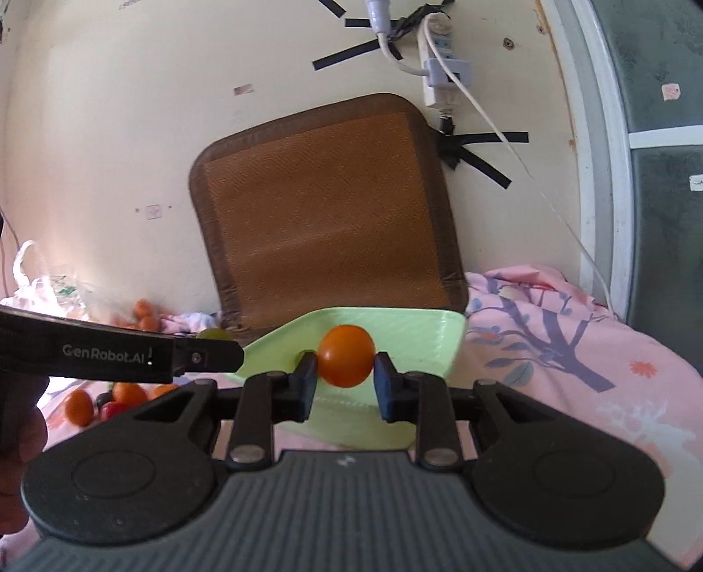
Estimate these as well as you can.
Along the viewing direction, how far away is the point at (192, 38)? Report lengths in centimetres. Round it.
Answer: Looks like 42 centimetres.
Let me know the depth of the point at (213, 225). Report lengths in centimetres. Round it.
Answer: It's roughly 49 centimetres from the lens.
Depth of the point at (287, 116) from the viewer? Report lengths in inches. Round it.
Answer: Close to 18 inches.
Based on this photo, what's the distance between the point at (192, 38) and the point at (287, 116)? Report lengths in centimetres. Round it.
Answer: About 26 centimetres apart.
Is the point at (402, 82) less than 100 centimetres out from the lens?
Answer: yes
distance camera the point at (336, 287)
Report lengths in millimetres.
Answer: Roughly 484 millimetres from the viewpoint.
